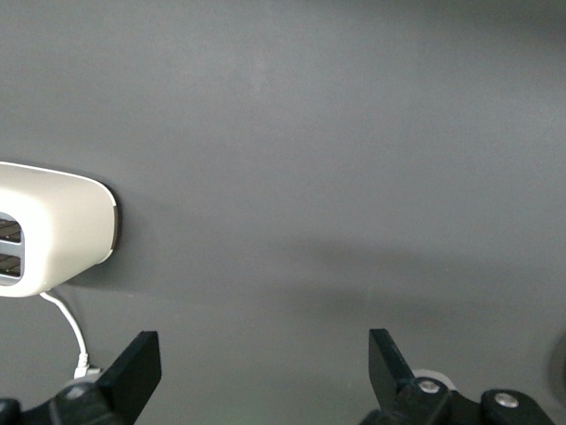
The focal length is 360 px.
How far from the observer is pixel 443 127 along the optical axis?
0.502 m

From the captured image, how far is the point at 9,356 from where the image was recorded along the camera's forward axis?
626mm

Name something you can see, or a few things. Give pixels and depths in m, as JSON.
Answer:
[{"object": "toaster", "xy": [47, 227], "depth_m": 0.407}]

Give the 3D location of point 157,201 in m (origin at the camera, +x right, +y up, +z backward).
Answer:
(-0.194, 0.016, -0.554)

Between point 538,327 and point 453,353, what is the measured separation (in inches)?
5.34

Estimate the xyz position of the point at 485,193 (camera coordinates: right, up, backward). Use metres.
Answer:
(0.295, 0.028, -0.516)

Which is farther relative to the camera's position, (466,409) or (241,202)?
(241,202)

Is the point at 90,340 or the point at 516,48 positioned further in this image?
the point at 90,340

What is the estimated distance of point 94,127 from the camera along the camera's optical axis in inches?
21.18

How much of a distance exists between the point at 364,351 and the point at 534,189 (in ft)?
1.159

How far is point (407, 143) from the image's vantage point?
510 mm

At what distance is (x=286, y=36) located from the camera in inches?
19.45

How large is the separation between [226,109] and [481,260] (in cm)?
44.1

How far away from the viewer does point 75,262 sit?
46.8cm

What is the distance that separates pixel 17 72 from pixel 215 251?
15.31 inches

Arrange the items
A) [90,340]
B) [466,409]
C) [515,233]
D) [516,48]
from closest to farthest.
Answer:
[466,409]
[516,48]
[515,233]
[90,340]

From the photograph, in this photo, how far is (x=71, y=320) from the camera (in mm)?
595

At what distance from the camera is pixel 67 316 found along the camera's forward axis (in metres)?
0.593
